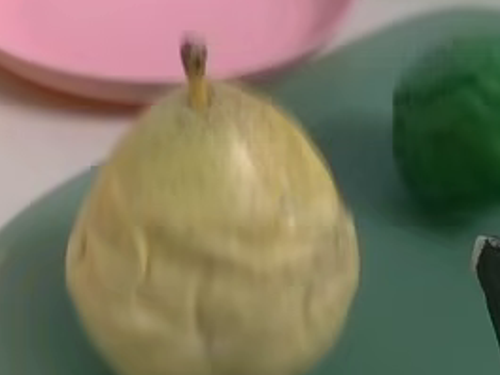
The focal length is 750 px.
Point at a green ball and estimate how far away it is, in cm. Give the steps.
Pixel: (480, 102)
Endpoints: (474, 40), (489, 204)
Size in the image = sqrt((489 - 474)^2 + (204 - 40)^2) = 165 px
True size ≈ 5.0 cm
Depth = focal length * true size / size in the image = 750 * 5.0 / 165 = 22.7 cm
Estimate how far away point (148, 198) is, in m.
0.155
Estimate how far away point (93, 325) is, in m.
0.170
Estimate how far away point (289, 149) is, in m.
0.161
